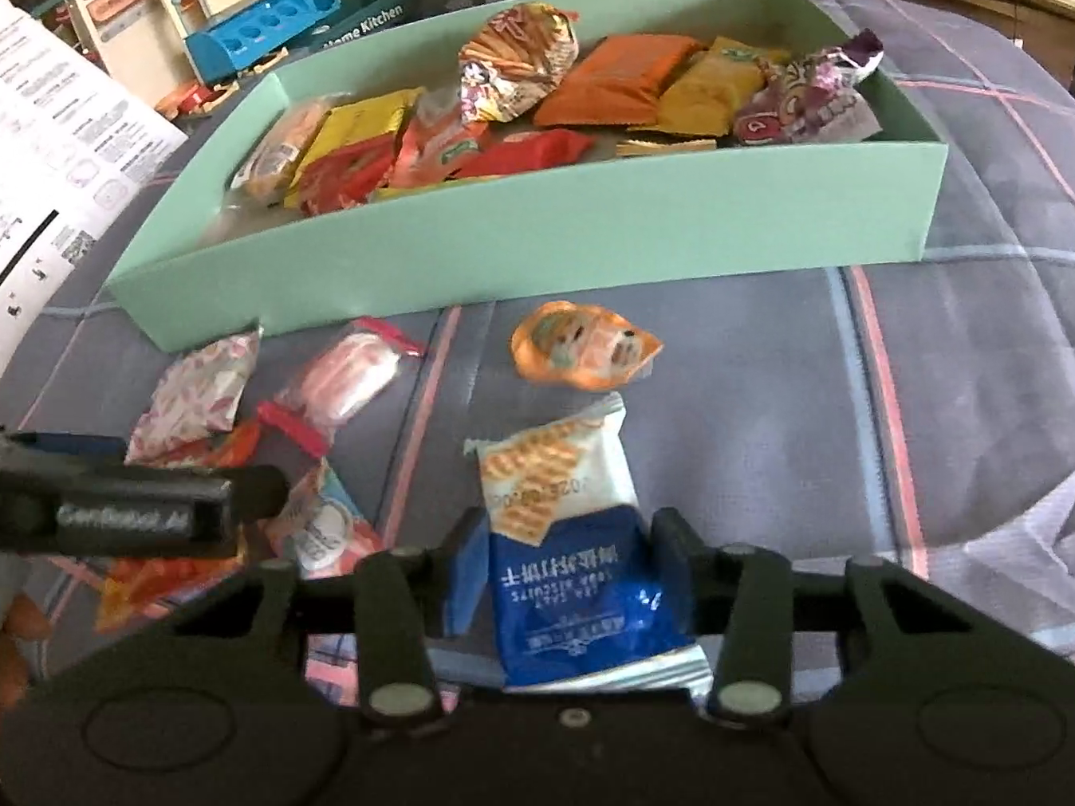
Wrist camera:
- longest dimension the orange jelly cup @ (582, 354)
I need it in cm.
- Probably 5.0 cm.
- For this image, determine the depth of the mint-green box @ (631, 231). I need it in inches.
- About 8.4 in from the camera.
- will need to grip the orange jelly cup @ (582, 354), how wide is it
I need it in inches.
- About 1.2 in across.
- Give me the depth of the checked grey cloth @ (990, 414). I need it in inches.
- Estimated at 6.6 in.
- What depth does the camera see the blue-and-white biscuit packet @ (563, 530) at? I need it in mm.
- Close to 137 mm.
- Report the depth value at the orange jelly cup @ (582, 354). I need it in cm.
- Around 19.1 cm.
